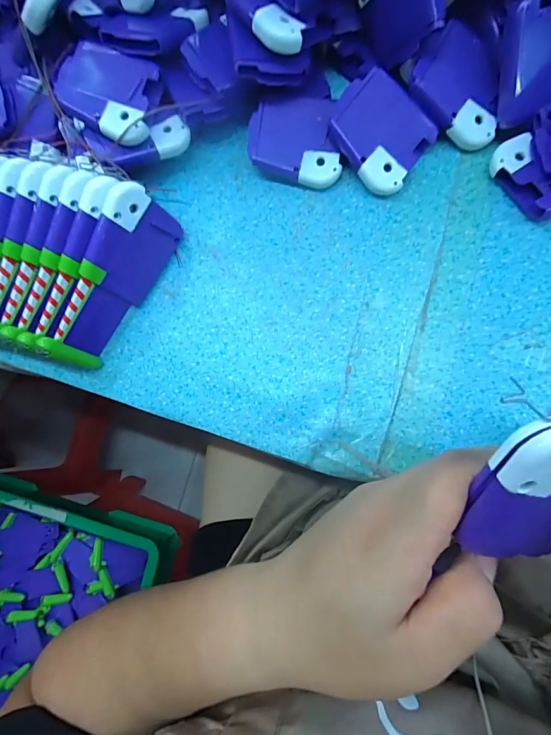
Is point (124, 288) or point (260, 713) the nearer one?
point (260, 713)

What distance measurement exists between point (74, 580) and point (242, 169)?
0.554 m

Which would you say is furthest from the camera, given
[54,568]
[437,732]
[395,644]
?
[54,568]

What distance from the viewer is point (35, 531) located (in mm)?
525

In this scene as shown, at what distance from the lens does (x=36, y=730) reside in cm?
19.9

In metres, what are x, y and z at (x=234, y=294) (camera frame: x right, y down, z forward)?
(-0.028, -0.050, 0.257)

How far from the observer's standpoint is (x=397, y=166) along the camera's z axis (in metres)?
0.233

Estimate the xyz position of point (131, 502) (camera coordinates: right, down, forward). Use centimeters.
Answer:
(-39.8, 37.2, 103.5)

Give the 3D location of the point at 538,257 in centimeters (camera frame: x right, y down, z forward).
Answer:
(15.8, -6.6, 22.6)

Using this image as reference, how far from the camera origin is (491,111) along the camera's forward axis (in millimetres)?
223

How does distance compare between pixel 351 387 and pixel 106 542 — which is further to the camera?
pixel 106 542

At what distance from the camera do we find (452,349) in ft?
0.753

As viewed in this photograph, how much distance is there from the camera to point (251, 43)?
215 mm

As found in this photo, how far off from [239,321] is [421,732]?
25.2cm

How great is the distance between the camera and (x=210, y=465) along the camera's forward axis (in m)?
0.464

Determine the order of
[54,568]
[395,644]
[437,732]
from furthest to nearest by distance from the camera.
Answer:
[54,568] > [437,732] > [395,644]

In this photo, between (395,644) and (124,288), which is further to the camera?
(124,288)

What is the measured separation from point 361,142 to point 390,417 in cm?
17.1

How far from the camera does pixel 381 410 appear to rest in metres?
0.233

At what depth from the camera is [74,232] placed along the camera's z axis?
0.753 ft

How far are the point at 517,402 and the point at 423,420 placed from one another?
0.054 m

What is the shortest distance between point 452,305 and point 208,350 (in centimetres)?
16.0

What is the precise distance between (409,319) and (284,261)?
0.090 m
